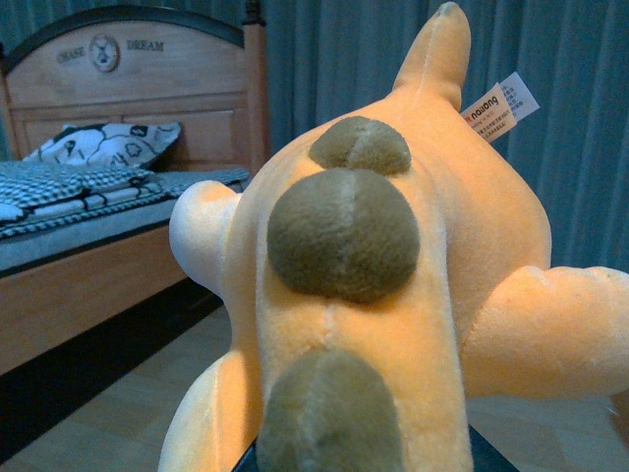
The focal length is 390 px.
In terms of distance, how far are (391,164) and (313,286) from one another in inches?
1.09

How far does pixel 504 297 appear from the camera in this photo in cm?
11.1

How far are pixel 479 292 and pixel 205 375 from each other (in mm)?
85

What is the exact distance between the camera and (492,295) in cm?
11.1

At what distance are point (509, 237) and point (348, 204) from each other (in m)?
0.077

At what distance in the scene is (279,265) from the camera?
0.210ft

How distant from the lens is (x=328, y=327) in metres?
0.059

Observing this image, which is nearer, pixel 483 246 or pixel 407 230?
pixel 407 230

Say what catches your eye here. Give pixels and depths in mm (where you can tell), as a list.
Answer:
- plush toy [373, 295]: 61 mm
- printed tag [499, 108]

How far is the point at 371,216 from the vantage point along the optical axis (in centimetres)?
6.0

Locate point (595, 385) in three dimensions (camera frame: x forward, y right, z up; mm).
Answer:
(110, 80, -41)

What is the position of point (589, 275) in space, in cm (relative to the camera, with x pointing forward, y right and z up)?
(11.7, 8.3, -1.1)

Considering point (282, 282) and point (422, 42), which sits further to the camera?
point (422, 42)

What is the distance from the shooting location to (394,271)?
0.200 ft

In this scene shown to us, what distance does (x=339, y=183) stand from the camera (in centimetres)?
6.3

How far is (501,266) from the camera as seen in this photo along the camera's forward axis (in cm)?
11.3

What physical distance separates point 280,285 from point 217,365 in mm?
66
